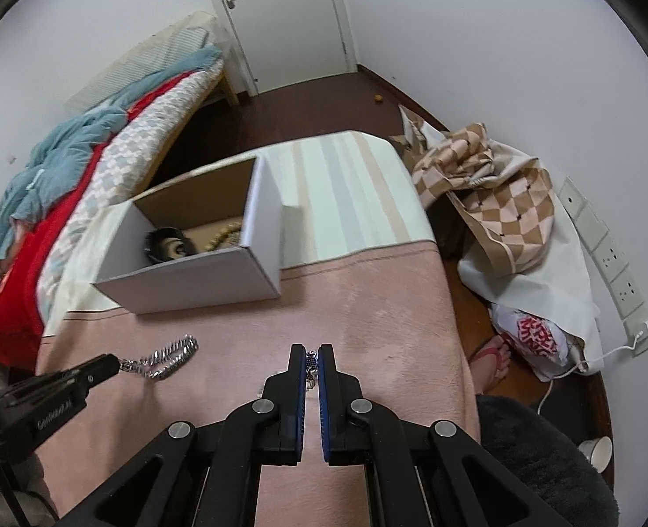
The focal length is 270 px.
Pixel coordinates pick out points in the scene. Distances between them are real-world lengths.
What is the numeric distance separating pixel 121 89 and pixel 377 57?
1954 mm

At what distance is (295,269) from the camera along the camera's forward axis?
24.1cm

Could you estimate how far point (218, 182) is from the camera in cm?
26.0

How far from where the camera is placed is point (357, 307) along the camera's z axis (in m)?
0.210

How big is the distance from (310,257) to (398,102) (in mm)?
1575

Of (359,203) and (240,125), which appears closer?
(359,203)

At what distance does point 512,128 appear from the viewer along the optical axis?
0.591 m

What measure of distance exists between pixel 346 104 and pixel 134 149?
126.5 cm

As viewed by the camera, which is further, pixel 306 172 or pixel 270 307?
pixel 306 172

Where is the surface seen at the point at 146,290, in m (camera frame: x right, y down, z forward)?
(-0.158, 0.022, 0.204)

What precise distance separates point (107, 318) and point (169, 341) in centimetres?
12.7

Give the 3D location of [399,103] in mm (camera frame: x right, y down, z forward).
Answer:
(464, -974, 1390)

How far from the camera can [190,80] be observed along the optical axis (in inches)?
41.36

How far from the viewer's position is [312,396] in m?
0.176

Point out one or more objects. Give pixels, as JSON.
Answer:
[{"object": "thick silver curb chain", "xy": [167, 358]}]

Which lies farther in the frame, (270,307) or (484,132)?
(484,132)

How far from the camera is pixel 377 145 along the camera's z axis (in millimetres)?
313

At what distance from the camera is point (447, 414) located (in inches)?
5.92
